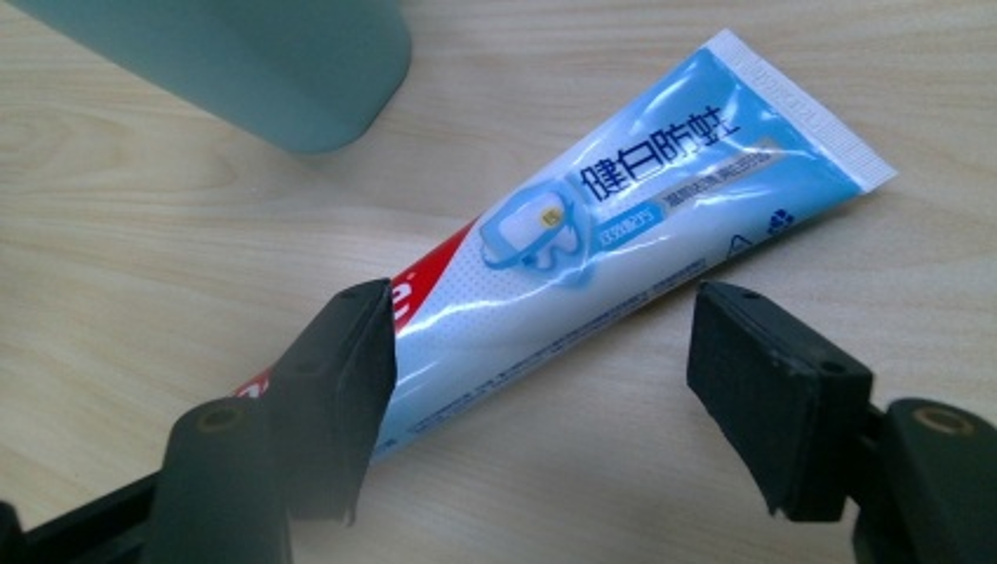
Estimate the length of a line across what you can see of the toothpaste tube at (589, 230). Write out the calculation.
Physical size ≈ 4.3 cm
Endpoints: (552, 163), (632, 309)
Size in pixels = √((632 - 552)² + (309 - 163)²) = 166 px
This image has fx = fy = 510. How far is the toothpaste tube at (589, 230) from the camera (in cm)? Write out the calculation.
Distance = focal length × physical size / size in pixels = 510 × 4.3 / 166 = 13.2 cm
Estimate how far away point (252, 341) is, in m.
0.181
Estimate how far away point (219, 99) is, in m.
0.155
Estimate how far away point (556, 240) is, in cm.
12.4
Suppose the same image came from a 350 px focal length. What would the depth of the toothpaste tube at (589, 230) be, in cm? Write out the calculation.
Distance = focal length × physical size / size in pixels = 350 × 4.3 / 166 = 9.1 cm
